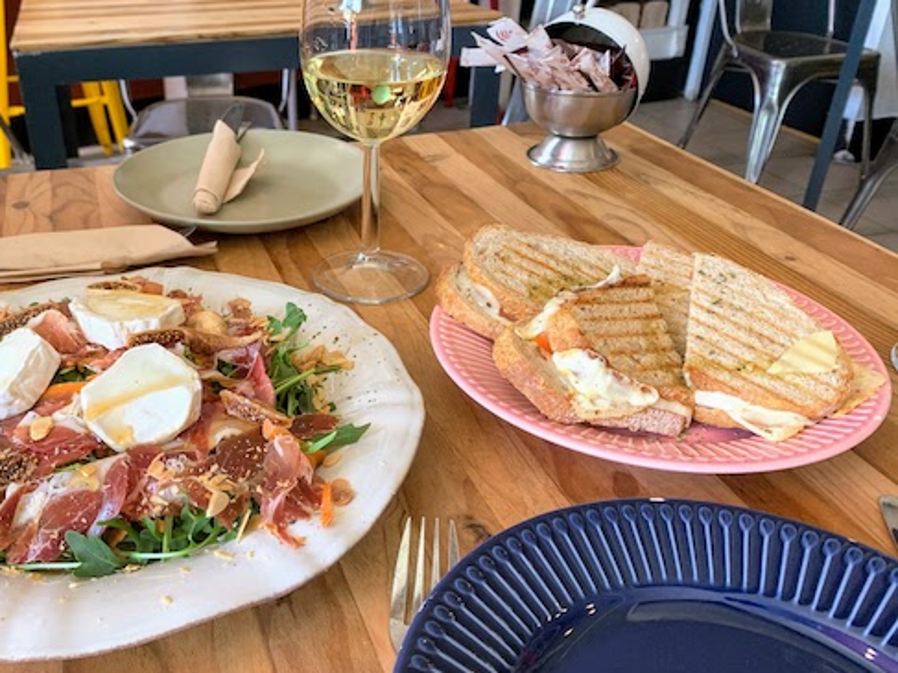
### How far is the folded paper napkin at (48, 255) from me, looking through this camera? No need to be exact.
Close to 815 mm.

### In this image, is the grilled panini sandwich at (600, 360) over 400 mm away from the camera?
yes

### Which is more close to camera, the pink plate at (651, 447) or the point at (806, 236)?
The pink plate at (651, 447) is the nearer one.

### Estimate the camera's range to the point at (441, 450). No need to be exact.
It's roughly 650 mm from the lens.

